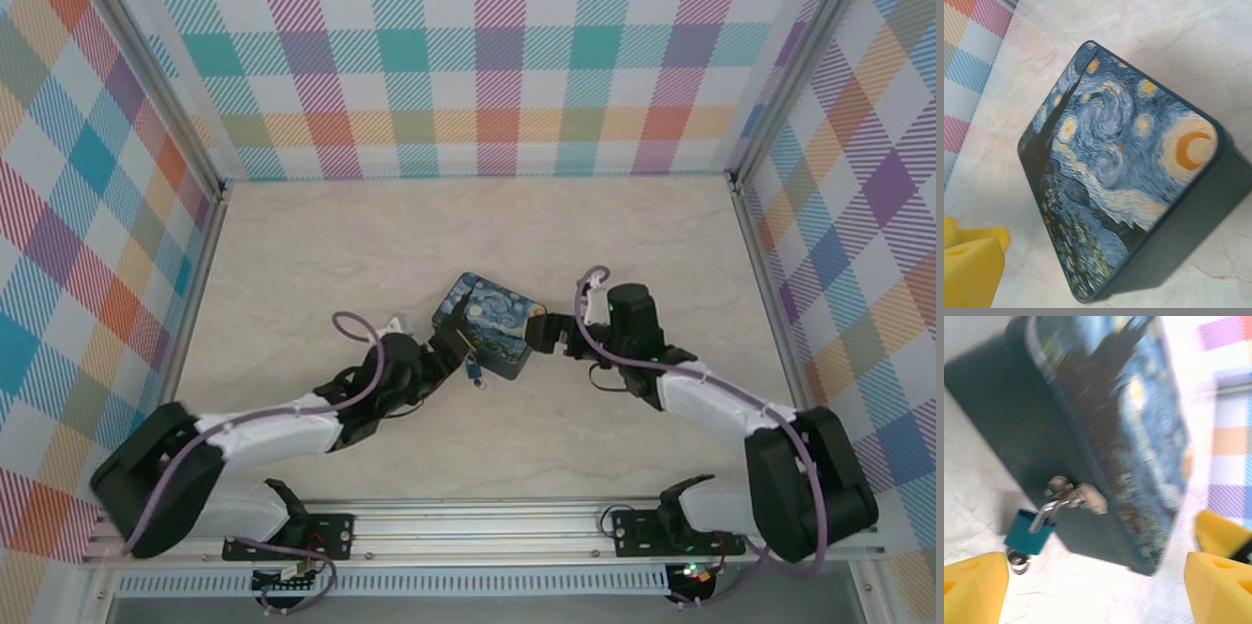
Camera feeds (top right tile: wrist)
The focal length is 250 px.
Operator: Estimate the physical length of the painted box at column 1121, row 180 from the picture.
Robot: 7.2 inches
